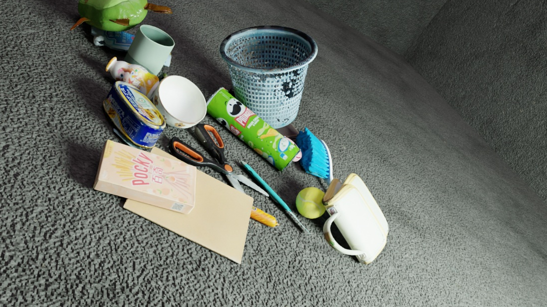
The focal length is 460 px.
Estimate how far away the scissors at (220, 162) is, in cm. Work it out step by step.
Edge pixels: (168, 142), (268, 195)
Physical span across the line of sight ≈ 22.6 cm
Span in pixels = √((268 − 168)² + (195 − 142)²) = 113 px
Depth = focal length × physical span / span in pixels = 460 × 22.6 / 113 = 92.0 cm
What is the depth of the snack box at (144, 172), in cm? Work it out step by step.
Edge pixels: (99, 164), (195, 191)
Physical span across the line of sight ≈ 16.1 cm
Span in pixels = √((195 − 99)² + (191 − 164)²) = 100 px
Depth = focal length × physical span / span in pixels = 460 × 16.1 / 100 = 74.1 cm
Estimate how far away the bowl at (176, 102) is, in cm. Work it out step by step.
Edge pixels: (152, 102), (206, 102)
Physical span across the line of sight ≈ 10.9 cm
Span in pixels = 206 − 152 = 54 px
Depth = focal length × physical span / span in pixels = 460 × 10.9 / 54 = 92.9 cm
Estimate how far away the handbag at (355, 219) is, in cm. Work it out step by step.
Edge pixels: (358, 175), (358, 260)
Physical span across the line of sight ≈ 17.3 cm
Span in pixels = 260 − 175 = 85 px
Depth = focal length × physical span / span in pixels = 460 × 17.3 / 85 = 93.6 cm
